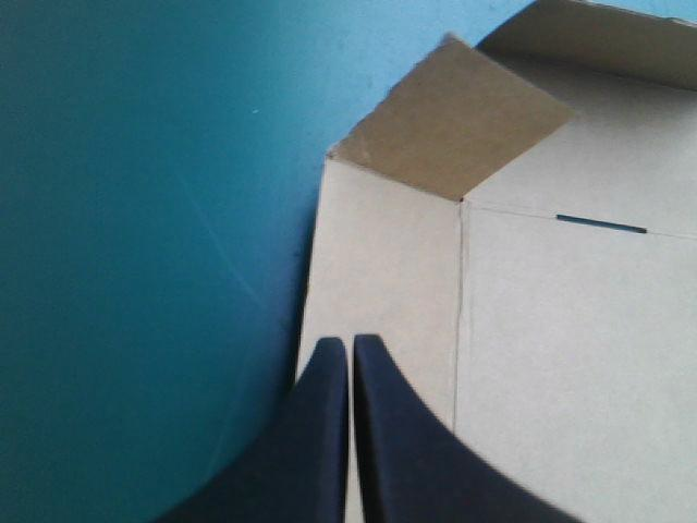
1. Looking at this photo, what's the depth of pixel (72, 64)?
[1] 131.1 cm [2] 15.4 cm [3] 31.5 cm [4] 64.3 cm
[3]
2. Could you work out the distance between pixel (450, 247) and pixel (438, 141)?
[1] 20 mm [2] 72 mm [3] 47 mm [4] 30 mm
[2]
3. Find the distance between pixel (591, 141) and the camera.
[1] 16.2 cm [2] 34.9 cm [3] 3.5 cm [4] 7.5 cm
[2]
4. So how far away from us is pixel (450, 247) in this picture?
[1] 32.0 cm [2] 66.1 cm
[1]
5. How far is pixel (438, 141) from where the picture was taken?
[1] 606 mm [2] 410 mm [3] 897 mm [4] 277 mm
[4]
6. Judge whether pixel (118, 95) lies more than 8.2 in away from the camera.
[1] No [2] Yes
[2]
